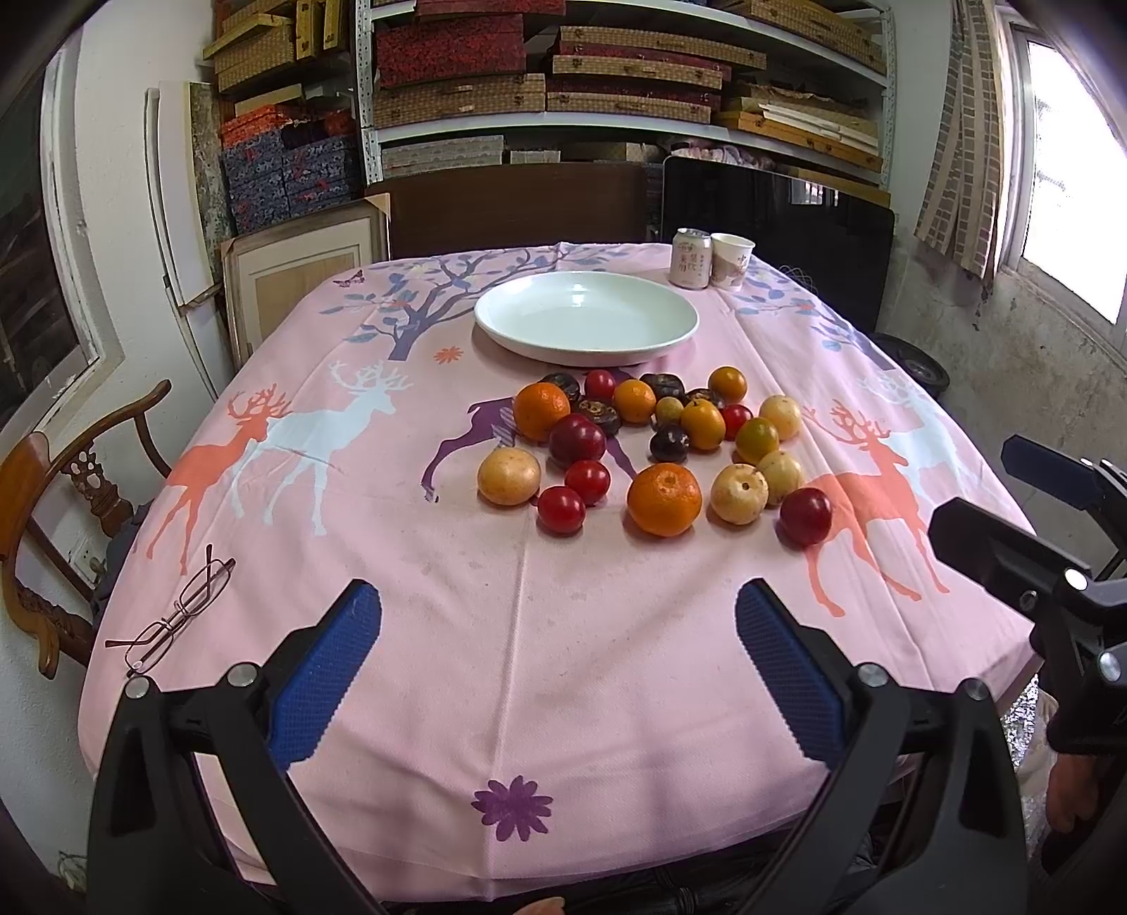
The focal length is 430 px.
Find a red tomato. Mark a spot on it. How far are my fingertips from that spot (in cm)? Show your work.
Where the fingertips would meet: at (555, 576), depth ≈ 13.1 cm
Red tomato: at (589, 478), depth ≈ 28.6 cm
Ahead = object depth − fingertip depth = 28.6 − 13.1 = 15.5 cm
Right of the fingertips ≈ 2.2 cm
Down from the fingertips ≈ -2.5 cm
Total distance = √(ahead² + right² + down²) = √(15.5² + 2.2² + (-2.5)²) = 15.9 cm
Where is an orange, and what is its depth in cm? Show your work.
Location: (663, 497)
Edges: (627, 500), (701, 500)
Span in pixels = 701 − 627 = 74 px
Physical span ≈ 4.8 cm
Depth = focal length × physical span ÷ span in pixels = 430 × 4.8 ÷ 74 = 27.9 cm
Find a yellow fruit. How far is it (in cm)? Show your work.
Location: (702, 421)
Edges: (691, 401), (716, 448)
Span in pixels = √((716 − 691)² + (448 − 401)²) = 53 px
Physical span ≈ 4.2 cm
Depth = focal length × physical span ÷ span in pixels = 430 × 4.2 ÷ 53 = 34.1 cm
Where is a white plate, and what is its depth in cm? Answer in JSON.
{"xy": [561, 319], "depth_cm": 50.9}
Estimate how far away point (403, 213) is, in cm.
114.5
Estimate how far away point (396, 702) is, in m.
0.19
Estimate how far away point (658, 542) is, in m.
0.27
